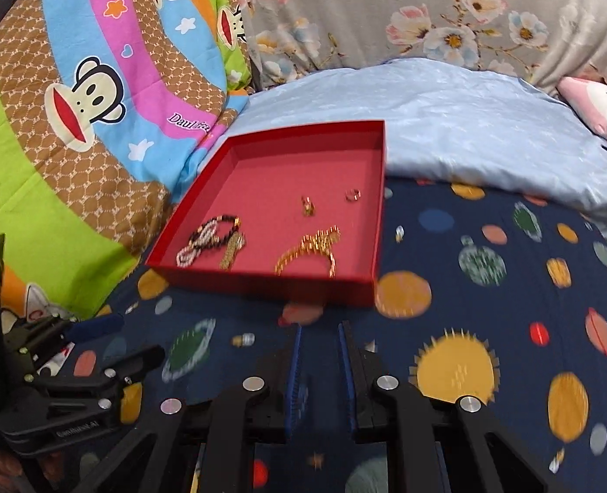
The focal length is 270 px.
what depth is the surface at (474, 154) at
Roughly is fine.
Looks like 0.32 metres.
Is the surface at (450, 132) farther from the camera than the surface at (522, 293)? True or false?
True
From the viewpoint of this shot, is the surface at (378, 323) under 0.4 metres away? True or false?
True
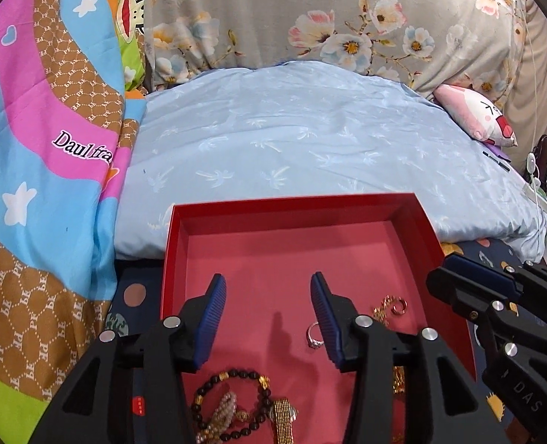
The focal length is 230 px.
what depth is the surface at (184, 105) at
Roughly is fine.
Looks like 0.50 metres.
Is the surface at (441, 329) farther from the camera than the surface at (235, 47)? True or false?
False
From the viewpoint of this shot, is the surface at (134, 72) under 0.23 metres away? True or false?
False
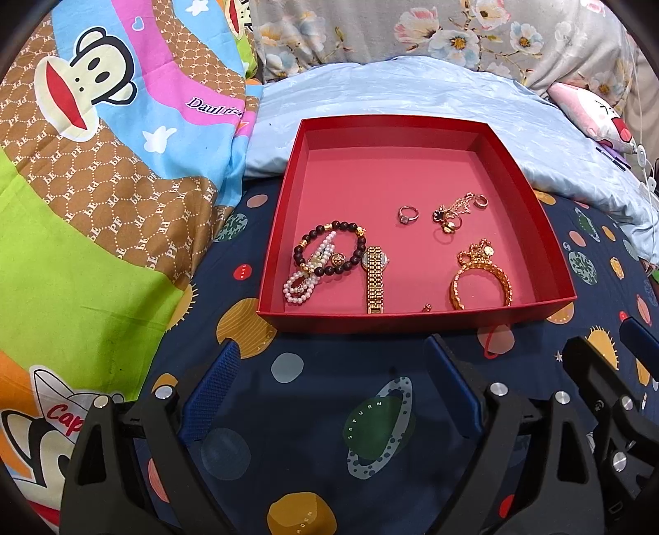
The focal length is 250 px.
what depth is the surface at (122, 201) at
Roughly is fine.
Looks like 0.21 metres.
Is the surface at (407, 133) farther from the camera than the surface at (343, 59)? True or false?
False
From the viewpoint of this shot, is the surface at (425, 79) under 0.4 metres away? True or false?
False
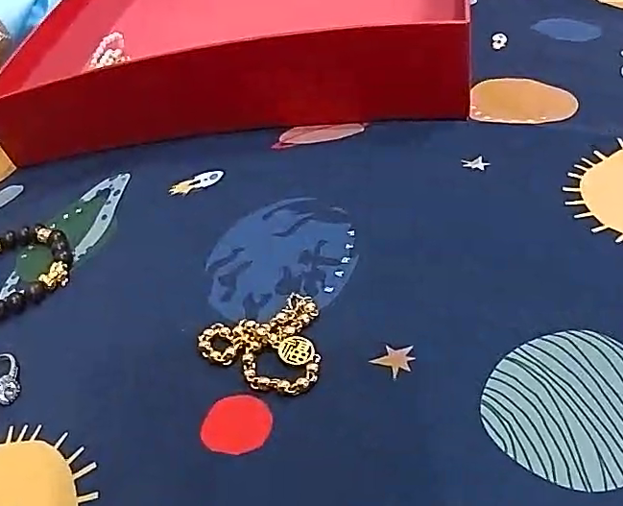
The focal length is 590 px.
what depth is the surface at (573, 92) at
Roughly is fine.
Looks like 0.25 metres.
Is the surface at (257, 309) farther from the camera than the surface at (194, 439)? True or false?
True
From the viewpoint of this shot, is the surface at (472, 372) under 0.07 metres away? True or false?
False
